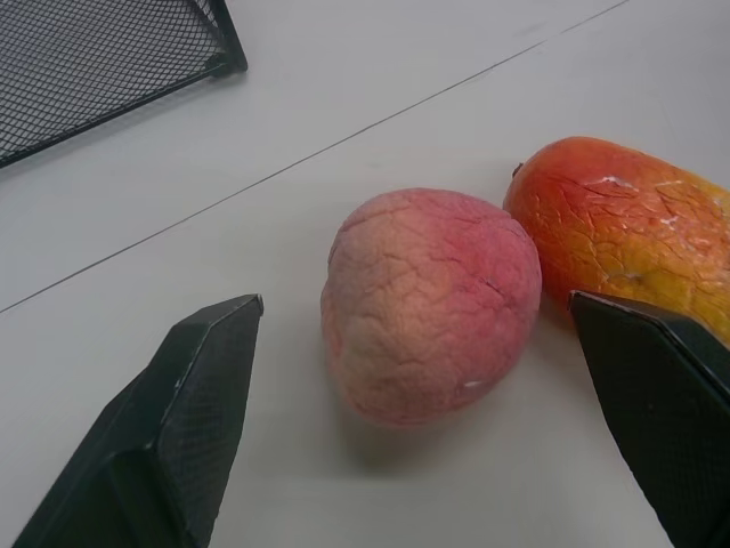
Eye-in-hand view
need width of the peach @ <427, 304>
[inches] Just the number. 2.0
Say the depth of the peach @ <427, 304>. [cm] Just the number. 9.2
